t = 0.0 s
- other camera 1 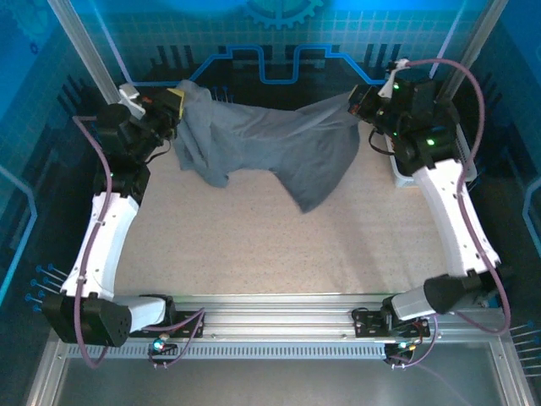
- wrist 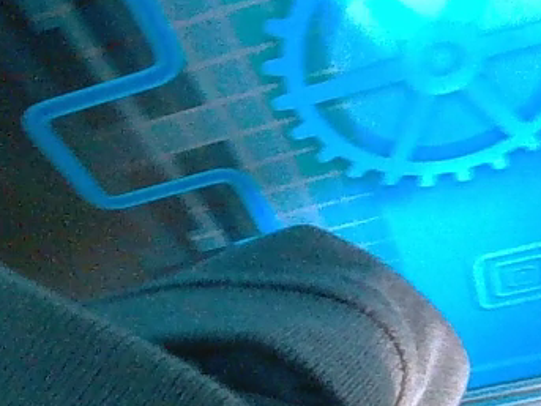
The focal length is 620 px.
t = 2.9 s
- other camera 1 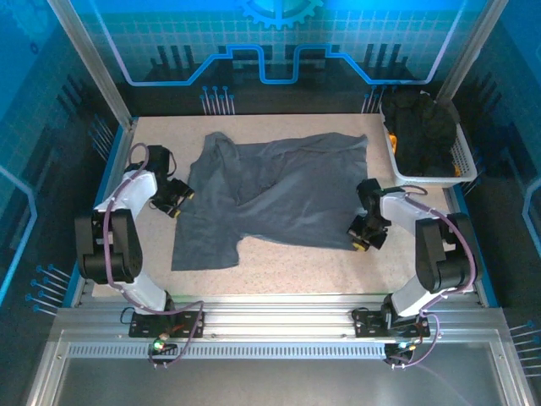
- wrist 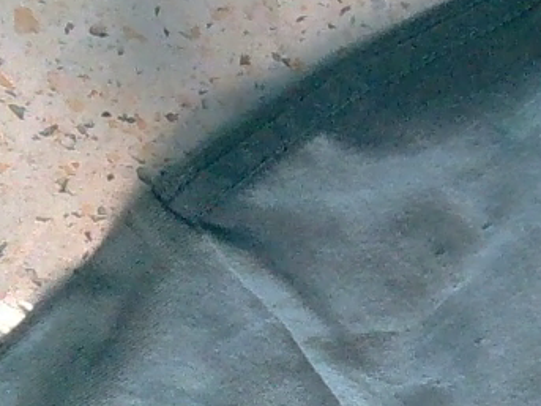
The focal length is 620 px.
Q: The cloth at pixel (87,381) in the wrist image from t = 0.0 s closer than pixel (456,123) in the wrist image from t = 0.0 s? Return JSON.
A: {"answer": true}
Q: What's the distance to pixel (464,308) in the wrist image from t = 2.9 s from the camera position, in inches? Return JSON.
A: {"answer_in": 6}
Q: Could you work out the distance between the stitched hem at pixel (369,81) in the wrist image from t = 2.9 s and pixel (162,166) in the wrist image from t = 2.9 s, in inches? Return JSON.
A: {"answer_in": 2}
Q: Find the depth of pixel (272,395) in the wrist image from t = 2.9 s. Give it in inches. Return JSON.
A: {"answer_in": 6}
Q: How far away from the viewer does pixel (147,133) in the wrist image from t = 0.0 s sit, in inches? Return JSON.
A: {"answer_in": 21}
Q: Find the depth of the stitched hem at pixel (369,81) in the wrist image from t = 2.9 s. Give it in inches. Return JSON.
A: {"answer_in": 5}
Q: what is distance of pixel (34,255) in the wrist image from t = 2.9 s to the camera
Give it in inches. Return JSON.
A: {"answer_in": 5}
